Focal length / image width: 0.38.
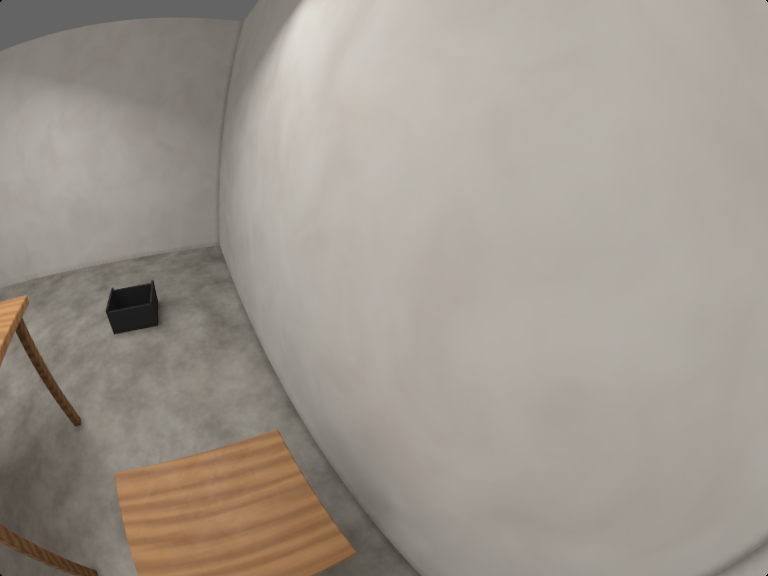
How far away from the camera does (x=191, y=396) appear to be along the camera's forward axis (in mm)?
1205

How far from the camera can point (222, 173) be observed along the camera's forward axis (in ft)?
7.362

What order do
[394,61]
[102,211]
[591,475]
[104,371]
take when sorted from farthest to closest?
[102,211]
[104,371]
[394,61]
[591,475]

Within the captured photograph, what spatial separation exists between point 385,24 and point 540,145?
1.542 feet

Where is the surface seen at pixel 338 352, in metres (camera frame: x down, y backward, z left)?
(0.189, -0.826, 0.134)

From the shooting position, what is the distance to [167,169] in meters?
2.005

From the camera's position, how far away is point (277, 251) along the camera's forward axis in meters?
1.127

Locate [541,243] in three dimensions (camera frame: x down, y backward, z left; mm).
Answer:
(-57, -331, -203)

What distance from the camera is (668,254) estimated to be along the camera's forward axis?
0.203m

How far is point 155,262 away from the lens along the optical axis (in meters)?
2.178

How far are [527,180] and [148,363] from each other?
1.930m

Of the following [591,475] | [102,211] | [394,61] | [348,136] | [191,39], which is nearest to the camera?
[591,475]

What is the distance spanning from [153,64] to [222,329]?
7.971ft

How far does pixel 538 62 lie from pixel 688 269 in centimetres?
31.6

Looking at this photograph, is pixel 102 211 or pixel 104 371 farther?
pixel 102 211

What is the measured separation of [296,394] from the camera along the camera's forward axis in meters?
1.272

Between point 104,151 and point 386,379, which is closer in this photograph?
point 386,379

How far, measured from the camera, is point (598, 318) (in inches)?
11.12

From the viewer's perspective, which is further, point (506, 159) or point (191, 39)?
point (191, 39)

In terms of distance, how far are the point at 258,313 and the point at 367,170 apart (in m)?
1.295

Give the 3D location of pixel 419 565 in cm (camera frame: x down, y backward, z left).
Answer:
(101.8, -70.4, -13.0)

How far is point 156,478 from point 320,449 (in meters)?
0.794

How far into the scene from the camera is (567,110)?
259 mm
